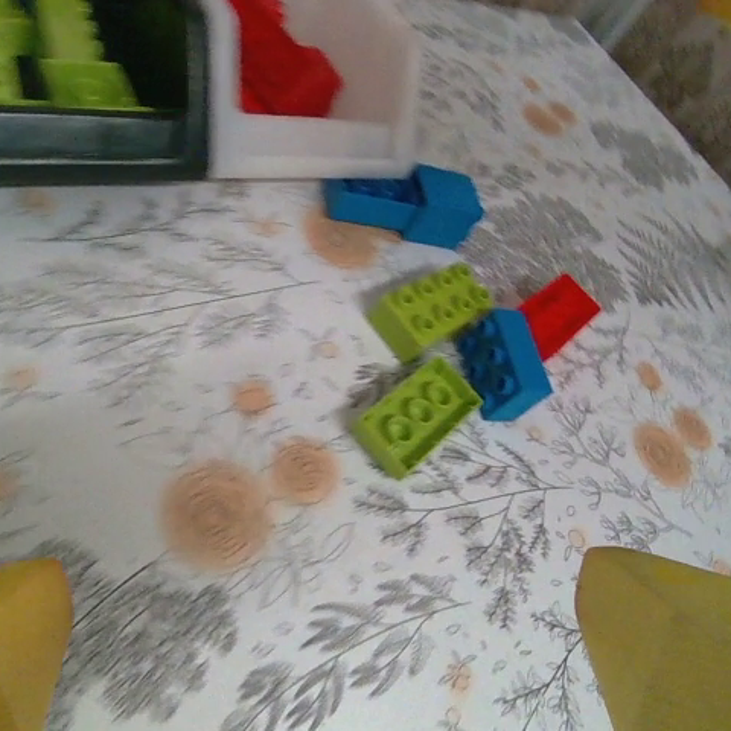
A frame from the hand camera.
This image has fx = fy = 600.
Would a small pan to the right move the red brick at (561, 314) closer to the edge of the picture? no
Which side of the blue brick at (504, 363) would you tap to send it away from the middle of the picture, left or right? left
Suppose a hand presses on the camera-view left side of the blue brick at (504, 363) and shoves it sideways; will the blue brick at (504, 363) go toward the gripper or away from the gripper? away from the gripper
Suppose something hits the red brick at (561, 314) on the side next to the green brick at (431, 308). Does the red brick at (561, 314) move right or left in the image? right
